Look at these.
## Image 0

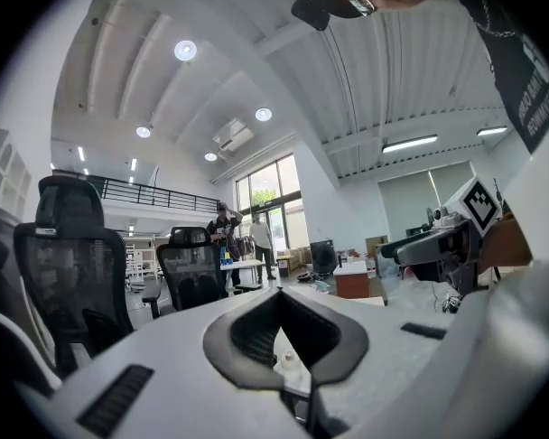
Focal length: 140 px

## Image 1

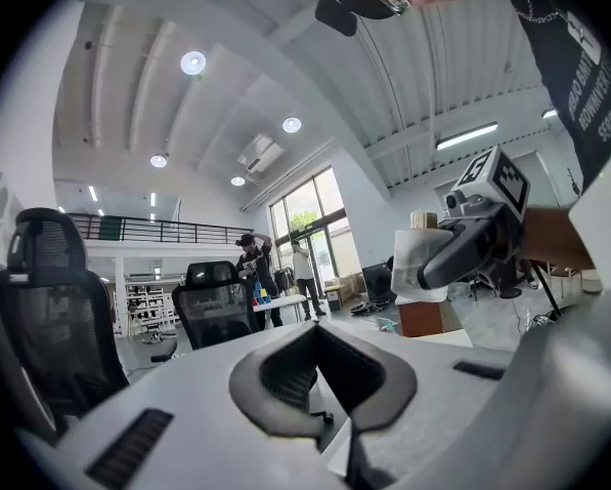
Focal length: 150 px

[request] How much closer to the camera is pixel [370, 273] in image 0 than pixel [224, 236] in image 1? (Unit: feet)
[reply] 11.3 ft
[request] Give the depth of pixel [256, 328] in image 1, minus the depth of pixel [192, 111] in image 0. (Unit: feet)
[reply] -9.9 ft
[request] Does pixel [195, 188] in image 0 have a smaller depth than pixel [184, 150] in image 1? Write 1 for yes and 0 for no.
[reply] 0
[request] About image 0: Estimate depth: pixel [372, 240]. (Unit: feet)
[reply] 11.0 ft
